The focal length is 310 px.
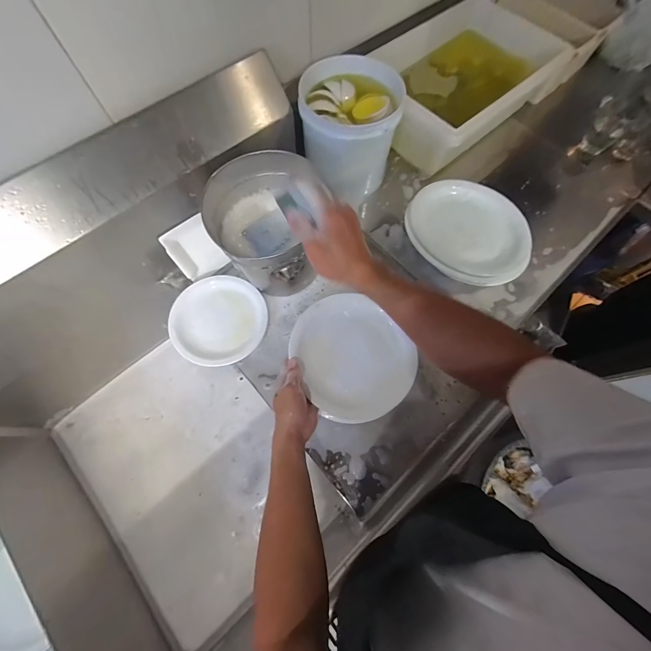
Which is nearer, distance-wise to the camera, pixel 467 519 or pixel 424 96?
pixel 467 519

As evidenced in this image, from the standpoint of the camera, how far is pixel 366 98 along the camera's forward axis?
0.597 meters

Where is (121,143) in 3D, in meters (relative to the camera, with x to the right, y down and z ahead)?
(-0.313, -0.278, 0.471)

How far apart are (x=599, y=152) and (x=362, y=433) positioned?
0.884 meters

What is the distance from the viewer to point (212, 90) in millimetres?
515

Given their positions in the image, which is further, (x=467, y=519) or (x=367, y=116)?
(x=367, y=116)

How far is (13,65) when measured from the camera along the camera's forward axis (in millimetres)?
376

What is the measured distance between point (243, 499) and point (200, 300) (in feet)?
1.532

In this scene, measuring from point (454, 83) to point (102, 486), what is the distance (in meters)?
1.238

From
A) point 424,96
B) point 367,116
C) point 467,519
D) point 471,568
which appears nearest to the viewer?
point 471,568

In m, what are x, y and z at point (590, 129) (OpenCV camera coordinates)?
(0.622, -0.460, 0.722)

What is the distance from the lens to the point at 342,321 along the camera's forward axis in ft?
1.912

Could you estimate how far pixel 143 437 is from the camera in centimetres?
74.4

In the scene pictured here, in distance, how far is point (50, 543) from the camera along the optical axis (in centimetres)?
56.8

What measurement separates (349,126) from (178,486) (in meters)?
0.842

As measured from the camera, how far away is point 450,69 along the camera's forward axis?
0.753m

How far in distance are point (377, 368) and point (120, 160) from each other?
53.7 centimetres

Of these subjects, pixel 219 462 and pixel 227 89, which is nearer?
pixel 227 89

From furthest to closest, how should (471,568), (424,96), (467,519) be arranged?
(424,96) → (467,519) → (471,568)

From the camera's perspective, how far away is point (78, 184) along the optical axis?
0.461 meters

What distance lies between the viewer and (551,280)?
0.613m

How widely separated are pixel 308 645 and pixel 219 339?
451mm

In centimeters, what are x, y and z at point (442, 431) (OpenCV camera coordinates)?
(21.3, 19.2, 55.9)
